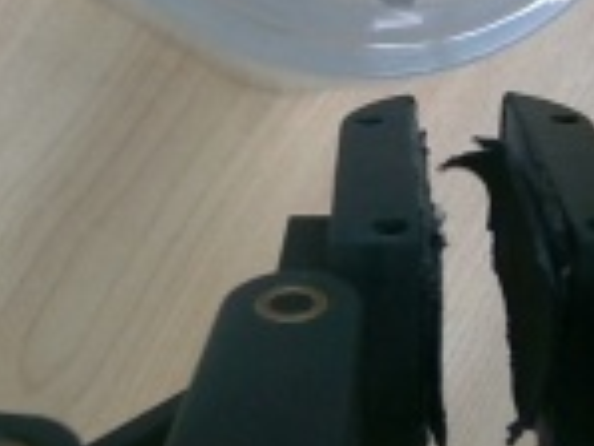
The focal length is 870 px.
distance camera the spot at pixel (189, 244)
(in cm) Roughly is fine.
Approximately 21 centimetres.

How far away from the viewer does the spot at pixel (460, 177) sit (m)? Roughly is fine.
Approximately 0.21 metres.

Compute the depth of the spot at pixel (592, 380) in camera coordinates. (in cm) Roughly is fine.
Approximately 8 centimetres.

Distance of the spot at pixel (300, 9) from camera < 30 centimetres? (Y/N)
Y.

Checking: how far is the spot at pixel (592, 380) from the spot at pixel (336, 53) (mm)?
Approximately 133 millimetres.

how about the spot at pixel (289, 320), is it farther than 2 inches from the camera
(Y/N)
Y.

